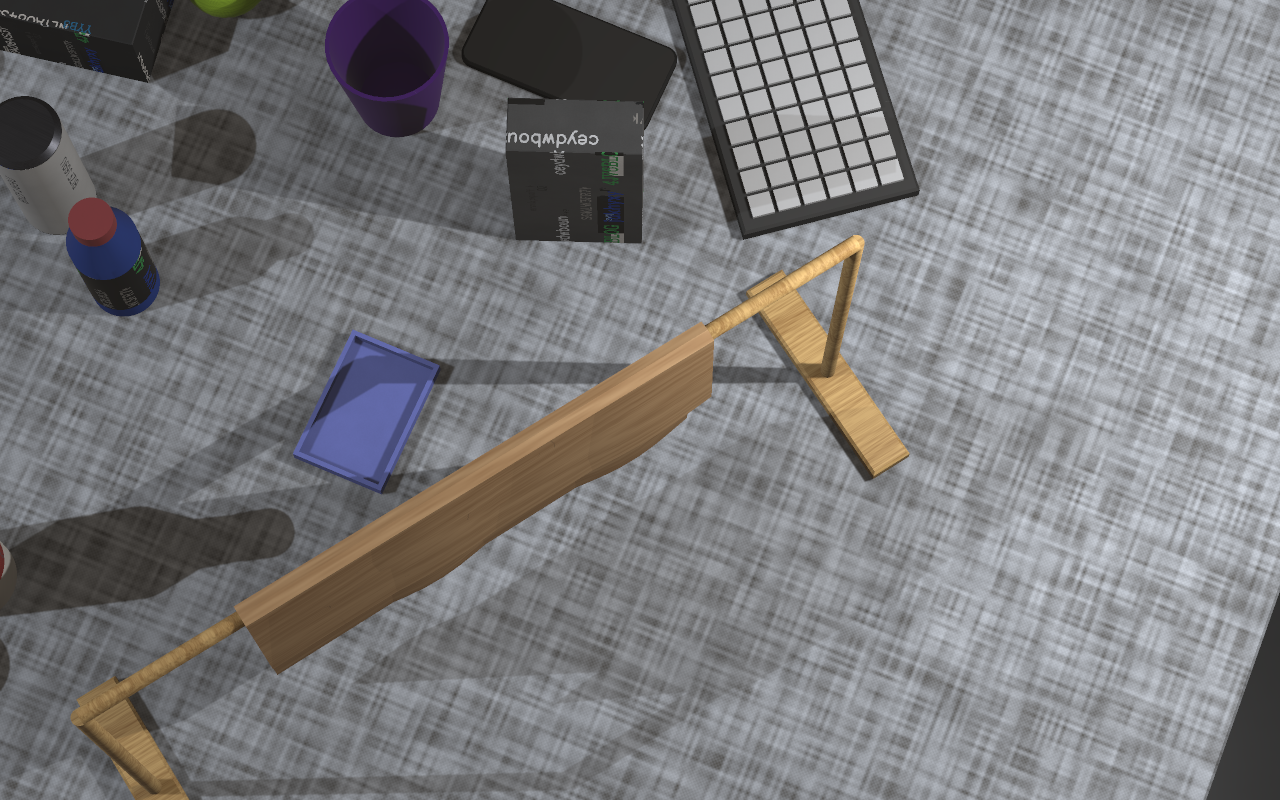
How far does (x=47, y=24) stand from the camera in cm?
194.5

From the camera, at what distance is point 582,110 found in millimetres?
1816

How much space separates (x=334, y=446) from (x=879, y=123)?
1.475 ft

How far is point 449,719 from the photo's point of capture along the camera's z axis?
1.87m

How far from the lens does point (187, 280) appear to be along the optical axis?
6.439 ft

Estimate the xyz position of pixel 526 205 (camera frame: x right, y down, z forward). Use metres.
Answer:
(-0.078, -0.133, 1.904)

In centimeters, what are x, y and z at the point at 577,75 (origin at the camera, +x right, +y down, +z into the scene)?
(-4.5, -23.4, 200.0)

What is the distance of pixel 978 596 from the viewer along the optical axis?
1.90 metres

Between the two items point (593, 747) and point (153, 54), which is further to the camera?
point (153, 54)

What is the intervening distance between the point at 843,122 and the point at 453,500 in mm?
503

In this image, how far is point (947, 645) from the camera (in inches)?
74.34

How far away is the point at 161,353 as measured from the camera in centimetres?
194.7

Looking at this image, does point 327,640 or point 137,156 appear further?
point 137,156

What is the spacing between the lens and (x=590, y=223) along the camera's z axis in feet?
6.35

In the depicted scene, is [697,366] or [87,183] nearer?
[697,366]

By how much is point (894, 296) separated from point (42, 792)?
0.68m

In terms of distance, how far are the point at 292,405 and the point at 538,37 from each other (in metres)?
0.32
